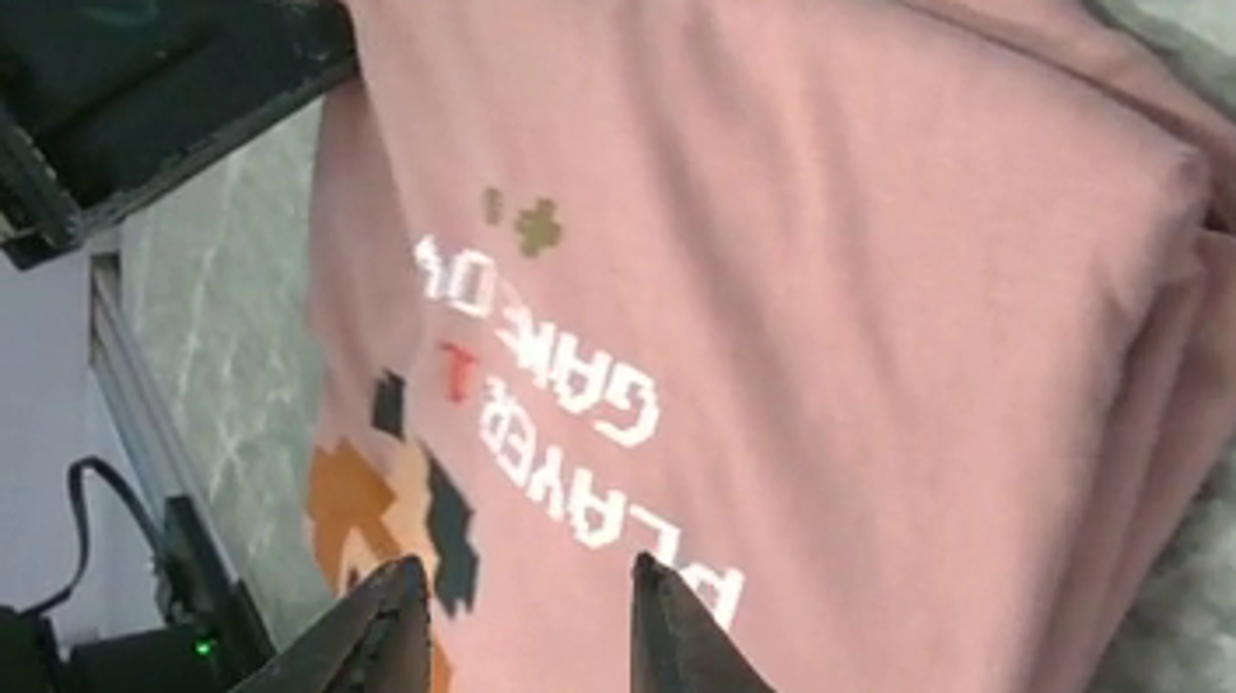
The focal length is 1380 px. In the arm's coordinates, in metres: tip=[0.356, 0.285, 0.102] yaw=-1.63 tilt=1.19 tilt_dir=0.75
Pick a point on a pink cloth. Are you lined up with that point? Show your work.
Pink cloth: pixel (884, 327)
Where the gripper would land if lowered straight down: (953, 524)
Offset right in the image ≈ -0.013 m
Offset up in the image ≈ 0.025 m
Image right, in the arm's axes = (cos(yaw), sin(yaw)) = (cos(-1.63), sin(-1.63)) = (-0.059, -0.998)
Image up, in the arm's axes = (-sin(yaw), cos(yaw)) = (0.998, -0.059)
Move = offset right × image right + offset up × image up = -0.013 × (-0.059, -0.998) + 0.025 × (0.998, -0.059) = (0.026, 0.011) m
New position = tip + move = (0.356, 0.285) + (0.026, 0.011) = (0.382, 0.296) m
Distance to move = √(0.026² + 0.011²) = 0.028 m
Lined up (within 0.02 m)? 0.028 ≥ 0.02, so no
